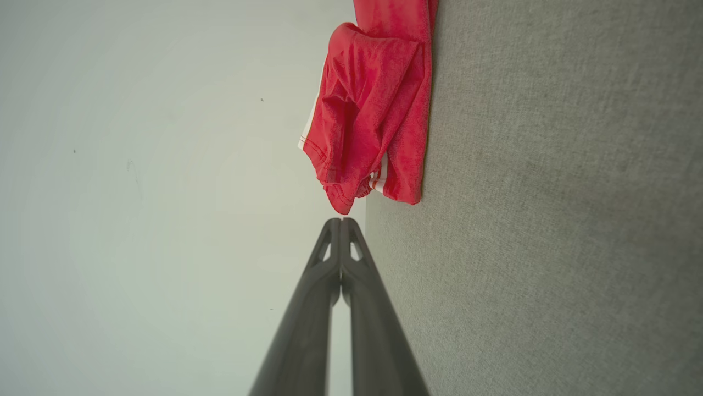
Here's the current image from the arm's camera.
[INFO] the garment at column 373, row 109 to the surface at column 498, row 292 straight line: 17 centimetres
[INFO] depth at the surface at column 475, row 217: 19 centimetres
[INFO] distance camera to the garment at column 373, row 109: 23 centimetres
[INFO] the surface at column 498, row 292 z-depth: 18 centimetres
